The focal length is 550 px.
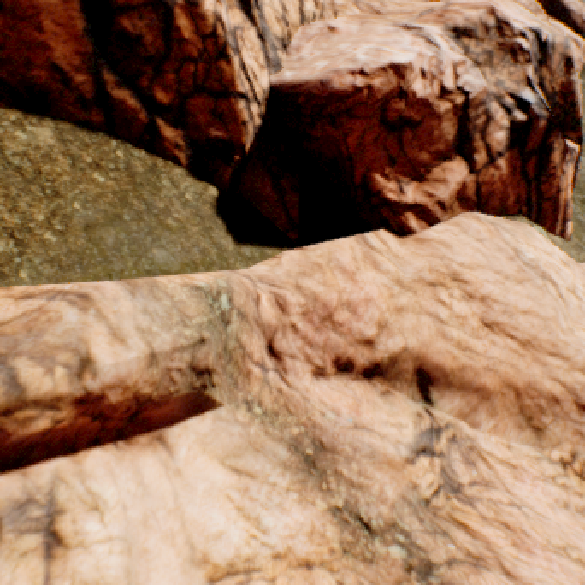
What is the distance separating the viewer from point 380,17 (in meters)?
21.2

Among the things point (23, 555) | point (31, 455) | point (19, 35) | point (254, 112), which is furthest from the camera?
point (254, 112)

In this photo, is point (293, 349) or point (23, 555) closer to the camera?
point (23, 555)

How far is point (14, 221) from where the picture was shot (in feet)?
41.0

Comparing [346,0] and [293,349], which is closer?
[293,349]

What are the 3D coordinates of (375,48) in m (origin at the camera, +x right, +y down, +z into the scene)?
(2.62, -7.71, 16.23)

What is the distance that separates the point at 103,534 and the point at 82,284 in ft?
14.7

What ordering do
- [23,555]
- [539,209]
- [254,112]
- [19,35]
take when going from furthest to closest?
[539,209] > [254,112] > [19,35] > [23,555]

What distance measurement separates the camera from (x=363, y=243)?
629 inches

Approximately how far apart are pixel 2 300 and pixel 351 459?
25.4ft

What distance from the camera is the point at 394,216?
17.2m

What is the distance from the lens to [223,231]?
1515cm

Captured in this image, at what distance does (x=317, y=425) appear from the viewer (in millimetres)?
12835

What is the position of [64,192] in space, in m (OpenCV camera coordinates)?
(-5.58, -2.52, 13.30)

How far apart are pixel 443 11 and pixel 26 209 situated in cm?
1712

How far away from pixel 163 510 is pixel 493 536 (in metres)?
6.31

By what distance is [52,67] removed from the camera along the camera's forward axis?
13.7 metres

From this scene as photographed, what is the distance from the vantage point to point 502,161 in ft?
61.2

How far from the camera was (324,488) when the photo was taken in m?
11.5

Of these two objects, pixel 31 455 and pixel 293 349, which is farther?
pixel 293 349

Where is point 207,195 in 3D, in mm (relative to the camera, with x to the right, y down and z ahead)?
(-2404, -2825, 15399)

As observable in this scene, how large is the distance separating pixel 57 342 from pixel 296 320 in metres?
6.12

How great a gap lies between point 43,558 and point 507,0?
2572 centimetres
